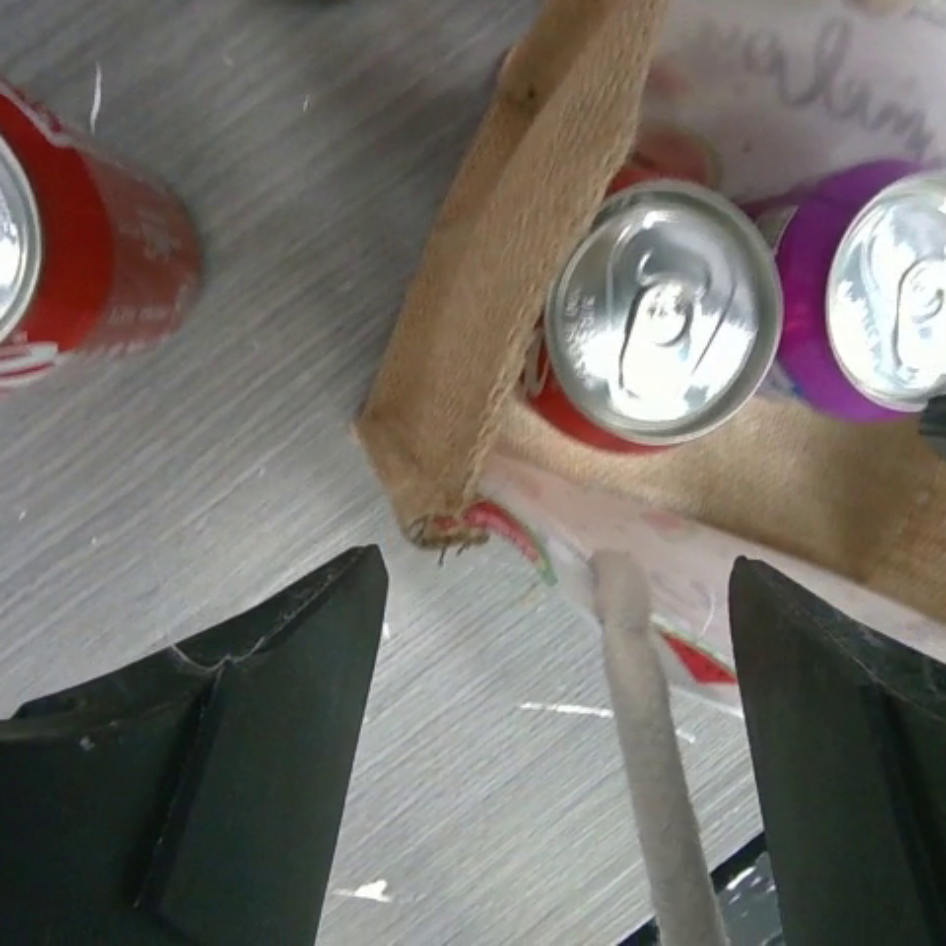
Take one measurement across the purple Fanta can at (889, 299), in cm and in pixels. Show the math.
True size ≈ 5.9 cm
Endpoints: (879, 163), (898, 416)
Size in pixels = √((898 - 879)² + (416 - 163)²) = 254 px
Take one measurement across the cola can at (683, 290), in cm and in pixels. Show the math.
True size ≈ 6.0 cm
Endpoints: (588, 443), (736, 207)
Size in pixels = √((736 - 588)² + (443 - 207)²) = 279 px
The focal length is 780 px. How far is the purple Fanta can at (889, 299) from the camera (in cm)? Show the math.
Depth = focal length × true size / size in pixels = 780 × 5.9 / 254 = 18.1 cm
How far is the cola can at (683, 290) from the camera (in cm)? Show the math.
Depth = focal length × true size / size in pixels = 780 × 6.0 / 279 = 16.8 cm
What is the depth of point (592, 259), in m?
0.16
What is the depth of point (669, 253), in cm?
16.0
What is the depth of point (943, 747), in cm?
6.6
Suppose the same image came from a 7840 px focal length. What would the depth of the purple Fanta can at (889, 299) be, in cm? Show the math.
Depth = focal length × true size / size in pixels = 7840 × 5.9 / 254 = 182.1 cm
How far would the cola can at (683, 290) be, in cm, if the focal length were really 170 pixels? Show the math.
Depth = focal length × true size / size in pixels = 170 × 6.0 / 279 = 3.7 cm
